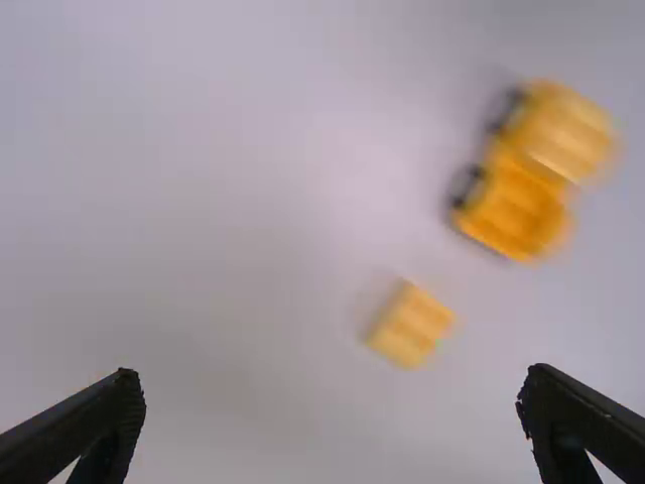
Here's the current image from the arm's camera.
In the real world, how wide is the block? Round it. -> 0.04m
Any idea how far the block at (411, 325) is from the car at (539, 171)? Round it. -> 0.11m
